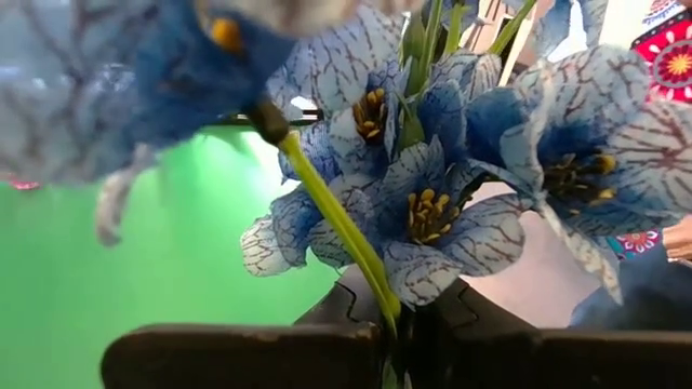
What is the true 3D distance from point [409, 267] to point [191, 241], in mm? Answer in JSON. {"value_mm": 500}
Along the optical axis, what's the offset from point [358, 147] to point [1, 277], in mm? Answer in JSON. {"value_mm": 325}
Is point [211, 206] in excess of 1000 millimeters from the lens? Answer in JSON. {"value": false}
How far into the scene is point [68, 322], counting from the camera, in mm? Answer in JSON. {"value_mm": 389}
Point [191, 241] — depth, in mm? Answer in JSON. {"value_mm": 513}
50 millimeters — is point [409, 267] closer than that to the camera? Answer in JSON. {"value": false}
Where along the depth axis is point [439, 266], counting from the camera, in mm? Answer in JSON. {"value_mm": 76}
